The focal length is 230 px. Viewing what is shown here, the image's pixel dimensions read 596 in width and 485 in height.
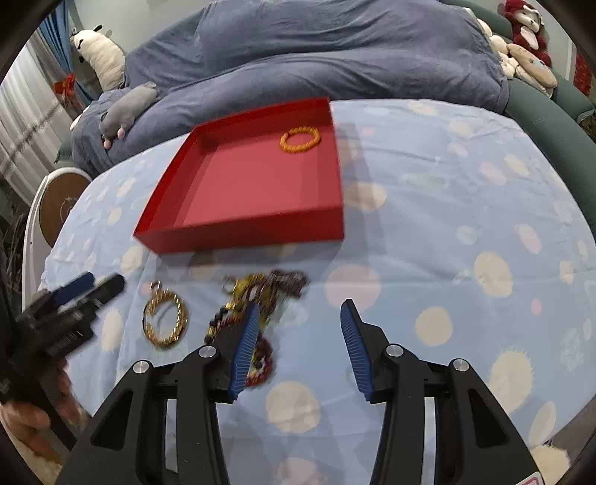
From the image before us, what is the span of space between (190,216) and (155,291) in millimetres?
112

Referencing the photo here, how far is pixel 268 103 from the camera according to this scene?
2.386ft

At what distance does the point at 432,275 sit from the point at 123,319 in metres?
0.356

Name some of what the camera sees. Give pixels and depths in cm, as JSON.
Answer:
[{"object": "red tray", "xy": [238, 235], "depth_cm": 21.9}]

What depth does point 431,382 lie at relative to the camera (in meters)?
0.063

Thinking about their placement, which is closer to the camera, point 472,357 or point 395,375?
point 395,375

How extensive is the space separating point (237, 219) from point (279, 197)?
0.088 m

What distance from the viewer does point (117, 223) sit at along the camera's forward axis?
33.4 cm

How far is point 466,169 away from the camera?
240mm

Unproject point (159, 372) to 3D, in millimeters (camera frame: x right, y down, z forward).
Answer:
(-53, 46, 67)

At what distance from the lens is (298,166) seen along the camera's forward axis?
0.963 feet

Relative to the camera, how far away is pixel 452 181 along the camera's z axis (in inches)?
9.24

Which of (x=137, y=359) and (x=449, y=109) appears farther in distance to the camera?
(x=449, y=109)

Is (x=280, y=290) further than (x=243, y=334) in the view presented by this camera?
Yes

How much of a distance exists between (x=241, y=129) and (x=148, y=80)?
142.1 cm

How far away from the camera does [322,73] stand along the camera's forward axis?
65.9 cm

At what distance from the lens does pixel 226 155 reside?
34.9 centimetres

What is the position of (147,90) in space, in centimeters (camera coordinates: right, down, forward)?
(-88.2, -92.8, 87.4)
